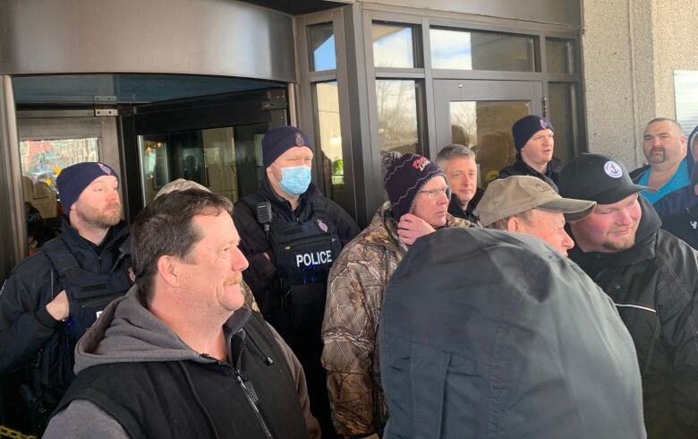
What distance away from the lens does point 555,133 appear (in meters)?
5.59

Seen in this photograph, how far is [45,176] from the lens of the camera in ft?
15.3

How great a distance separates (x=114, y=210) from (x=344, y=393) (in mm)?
1418

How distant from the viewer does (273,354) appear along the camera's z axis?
82.3 inches

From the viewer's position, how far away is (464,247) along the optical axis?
1065 mm

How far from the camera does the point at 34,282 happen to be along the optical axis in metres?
2.77

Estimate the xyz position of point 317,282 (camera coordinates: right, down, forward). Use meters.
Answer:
(-0.17, 0.34, 3.37)

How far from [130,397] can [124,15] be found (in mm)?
2411

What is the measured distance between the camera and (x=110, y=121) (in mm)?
4938

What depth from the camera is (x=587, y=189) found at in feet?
8.90

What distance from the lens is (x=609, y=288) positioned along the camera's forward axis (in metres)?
2.42

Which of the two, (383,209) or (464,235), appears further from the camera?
(383,209)

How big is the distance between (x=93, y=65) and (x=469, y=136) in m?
2.81

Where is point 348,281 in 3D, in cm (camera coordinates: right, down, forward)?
(0, 27, 270)

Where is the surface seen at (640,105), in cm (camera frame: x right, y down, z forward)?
(253, -99, 543)

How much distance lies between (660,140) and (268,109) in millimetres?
2857

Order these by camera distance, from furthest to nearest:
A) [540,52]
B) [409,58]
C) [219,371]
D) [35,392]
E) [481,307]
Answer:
[540,52] → [409,58] → [35,392] → [219,371] → [481,307]

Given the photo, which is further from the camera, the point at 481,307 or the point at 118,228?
the point at 118,228

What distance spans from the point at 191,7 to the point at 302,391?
7.62 ft

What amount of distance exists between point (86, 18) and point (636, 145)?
4495 mm

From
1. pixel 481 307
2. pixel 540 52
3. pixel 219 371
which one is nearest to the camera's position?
pixel 481 307

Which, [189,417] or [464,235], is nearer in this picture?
[464,235]

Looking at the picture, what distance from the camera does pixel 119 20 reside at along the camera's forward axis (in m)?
3.32
